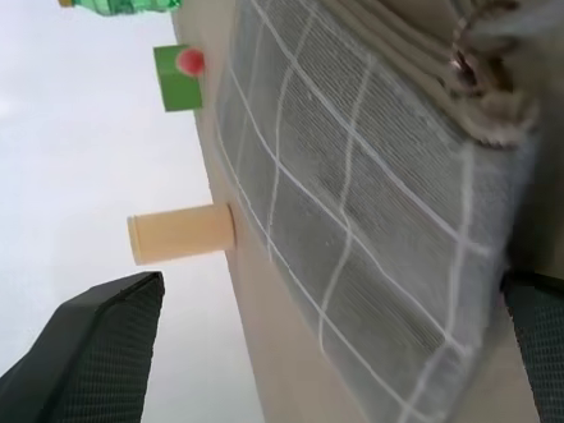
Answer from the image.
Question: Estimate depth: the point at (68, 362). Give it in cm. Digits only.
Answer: 6.2

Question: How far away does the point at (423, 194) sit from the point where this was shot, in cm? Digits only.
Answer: 9.6

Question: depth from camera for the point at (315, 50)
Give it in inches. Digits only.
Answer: 5.3

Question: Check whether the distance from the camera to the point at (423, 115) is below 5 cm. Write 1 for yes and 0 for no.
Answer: 0

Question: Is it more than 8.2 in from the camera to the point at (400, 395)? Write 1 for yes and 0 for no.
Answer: 0

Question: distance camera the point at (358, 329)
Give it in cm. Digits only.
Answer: 14.6

